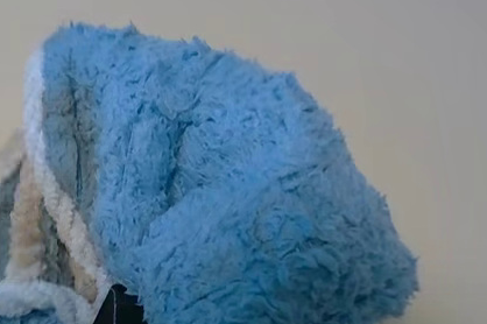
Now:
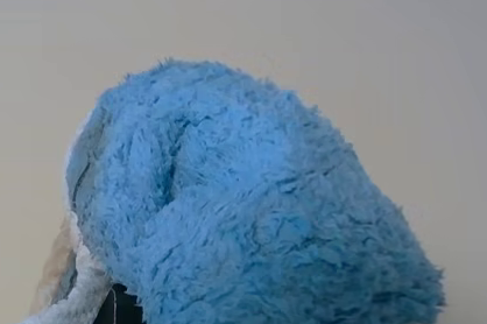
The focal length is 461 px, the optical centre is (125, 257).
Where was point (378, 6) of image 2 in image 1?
[456, 65]
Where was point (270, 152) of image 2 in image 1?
moved
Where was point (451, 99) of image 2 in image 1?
out of view
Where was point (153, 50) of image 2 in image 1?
hidden
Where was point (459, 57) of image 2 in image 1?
out of view
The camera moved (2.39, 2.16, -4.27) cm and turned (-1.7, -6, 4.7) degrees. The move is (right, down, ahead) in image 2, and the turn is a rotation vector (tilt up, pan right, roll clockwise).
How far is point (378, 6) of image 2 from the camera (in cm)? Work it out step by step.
In image 1: (456, 65)
Lens distortion: too large to triangulate
Depth by eye ≈ 19.3 cm
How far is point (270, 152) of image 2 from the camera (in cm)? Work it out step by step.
In image 1: it moved, so can't triangulate
Depth by eye ≈ 8.3 cm
